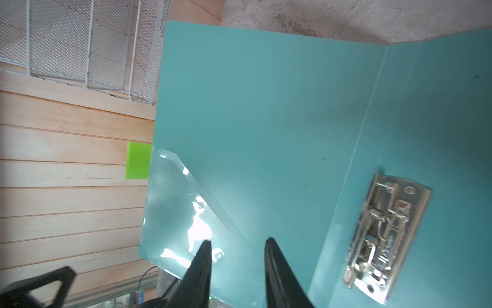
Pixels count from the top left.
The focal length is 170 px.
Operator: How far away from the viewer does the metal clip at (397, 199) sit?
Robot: 14.1 centimetres
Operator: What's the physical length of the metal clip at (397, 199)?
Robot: 9.9 centimetres
